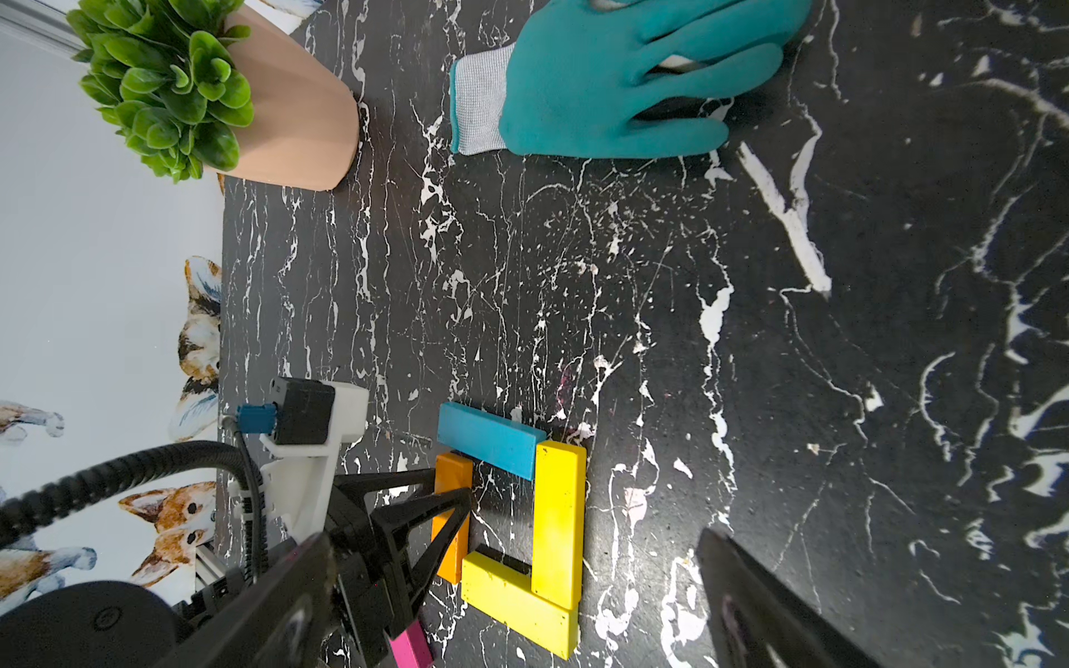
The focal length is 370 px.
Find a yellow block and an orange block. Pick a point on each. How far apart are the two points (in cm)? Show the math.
Yellow block: at (495, 590), depth: about 26.4 cm
Orange block: at (454, 467), depth: about 28.7 cm
Gap across the image: about 8.1 cm
Depth gap = 28.7 - 26.4 = 2.3 cm
Straight-line distance = sqrt(gap across the image^2 + depth gap^2) = sqrt(8.1^2 + 2.3^2) = 8.4 cm
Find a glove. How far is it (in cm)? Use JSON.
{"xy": [551, 96], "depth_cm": 23.5}
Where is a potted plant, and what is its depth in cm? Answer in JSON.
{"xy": [213, 93], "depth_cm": 25.3}
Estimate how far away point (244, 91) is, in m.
0.263
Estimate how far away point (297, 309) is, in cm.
47.2
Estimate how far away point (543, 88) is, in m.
0.237
